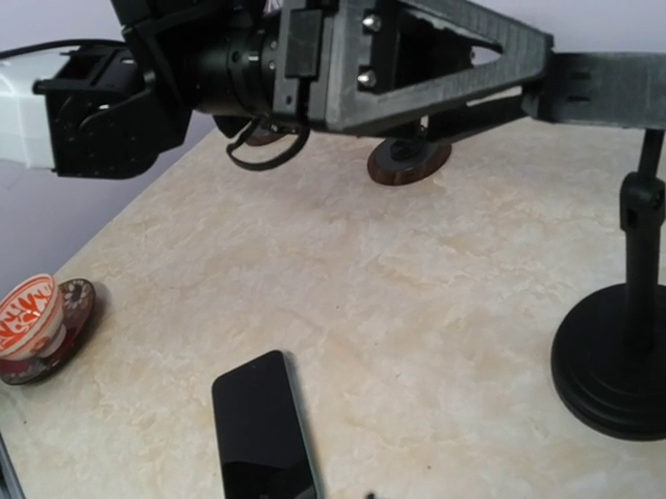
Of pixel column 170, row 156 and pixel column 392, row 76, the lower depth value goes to pixel column 392, row 76.
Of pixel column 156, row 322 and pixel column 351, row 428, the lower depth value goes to pixel column 351, row 428.
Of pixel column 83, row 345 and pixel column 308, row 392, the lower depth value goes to pixel column 308, row 392.
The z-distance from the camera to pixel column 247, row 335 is 477 mm.
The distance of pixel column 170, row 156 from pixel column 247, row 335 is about 467 mm.
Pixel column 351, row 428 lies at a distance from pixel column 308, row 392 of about 52 mm.
